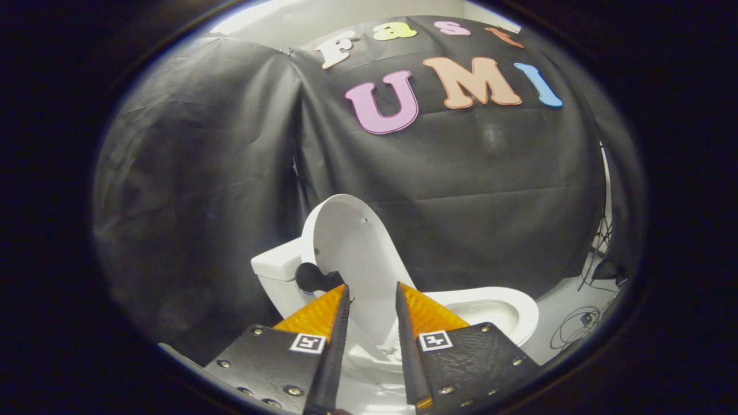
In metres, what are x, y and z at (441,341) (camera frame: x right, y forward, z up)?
(0.029, 0.061, -0.063)

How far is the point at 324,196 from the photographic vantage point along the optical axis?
761 mm

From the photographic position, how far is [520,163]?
536 mm

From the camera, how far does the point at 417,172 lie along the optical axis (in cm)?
71.1

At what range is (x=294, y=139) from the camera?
72.3cm

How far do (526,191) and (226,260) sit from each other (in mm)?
1111

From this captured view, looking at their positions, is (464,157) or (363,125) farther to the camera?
(363,125)

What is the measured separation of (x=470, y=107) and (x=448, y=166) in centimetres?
30.1

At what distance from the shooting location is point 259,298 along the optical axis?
0.517 metres

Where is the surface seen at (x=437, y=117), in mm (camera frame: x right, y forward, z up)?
(246, 614, 437)

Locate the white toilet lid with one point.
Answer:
(353,239)

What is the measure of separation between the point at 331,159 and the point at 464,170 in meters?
0.565

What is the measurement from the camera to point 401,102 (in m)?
0.638

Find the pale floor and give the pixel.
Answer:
[568,305]

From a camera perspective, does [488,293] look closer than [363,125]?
Yes

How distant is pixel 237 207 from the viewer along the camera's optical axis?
20.12 inches

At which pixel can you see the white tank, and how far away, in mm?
(275, 270), 255 mm

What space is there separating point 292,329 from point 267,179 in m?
0.663

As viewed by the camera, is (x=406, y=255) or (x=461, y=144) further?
(x=406, y=255)

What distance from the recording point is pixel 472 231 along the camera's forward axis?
2.225ft
